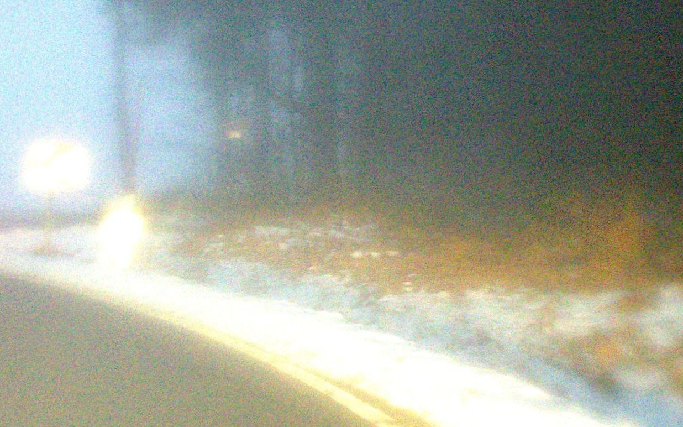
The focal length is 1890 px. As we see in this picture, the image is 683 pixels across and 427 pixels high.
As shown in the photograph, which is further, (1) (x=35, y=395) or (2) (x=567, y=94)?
(2) (x=567, y=94)

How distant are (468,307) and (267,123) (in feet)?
104

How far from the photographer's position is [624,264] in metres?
19.8

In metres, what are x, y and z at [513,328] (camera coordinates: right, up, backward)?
(1.60, -1.06, -17.75)

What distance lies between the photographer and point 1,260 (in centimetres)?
2458

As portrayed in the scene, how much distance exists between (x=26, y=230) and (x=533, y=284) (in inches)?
312

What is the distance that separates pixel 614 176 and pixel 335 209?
12.5 m

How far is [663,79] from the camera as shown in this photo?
19.8 metres

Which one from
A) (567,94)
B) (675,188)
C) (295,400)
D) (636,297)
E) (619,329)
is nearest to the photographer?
(295,400)

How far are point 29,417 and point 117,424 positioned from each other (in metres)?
0.56

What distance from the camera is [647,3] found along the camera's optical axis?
20.3 metres

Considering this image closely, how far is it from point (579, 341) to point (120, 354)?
4.37 metres

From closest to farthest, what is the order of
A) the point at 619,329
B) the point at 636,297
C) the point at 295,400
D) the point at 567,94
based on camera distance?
the point at 295,400 → the point at 619,329 → the point at 636,297 → the point at 567,94

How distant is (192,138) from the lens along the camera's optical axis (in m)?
25.2

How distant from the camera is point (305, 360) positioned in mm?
13254

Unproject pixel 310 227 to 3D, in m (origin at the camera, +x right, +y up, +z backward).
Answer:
(-0.49, -0.22, -30.14)

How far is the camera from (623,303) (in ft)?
58.7

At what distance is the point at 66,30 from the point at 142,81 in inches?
47.5

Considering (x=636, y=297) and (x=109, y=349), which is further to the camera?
(x=636, y=297)

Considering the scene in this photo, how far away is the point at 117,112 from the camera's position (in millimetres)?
25156

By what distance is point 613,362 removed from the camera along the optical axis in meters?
14.1

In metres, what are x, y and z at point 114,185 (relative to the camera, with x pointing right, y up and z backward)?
(-3.03, 0.37, -25.18)

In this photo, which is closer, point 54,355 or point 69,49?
point 54,355
